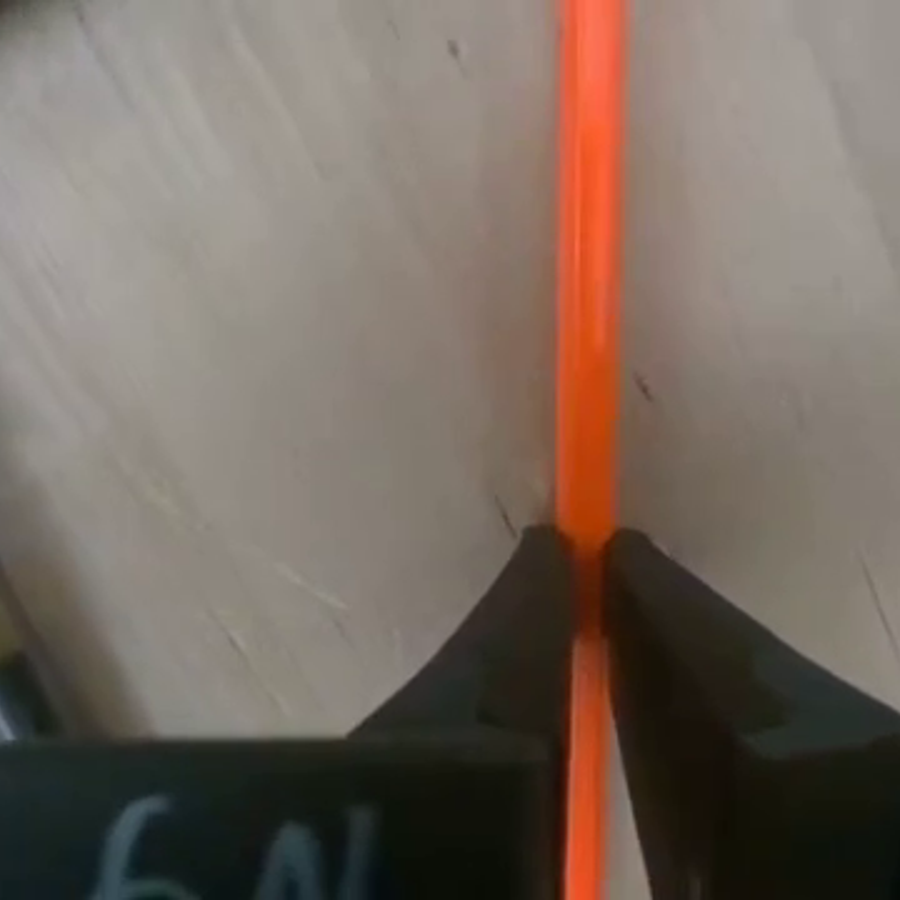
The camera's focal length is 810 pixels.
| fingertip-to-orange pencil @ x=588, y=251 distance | 4.4 centimetres. |
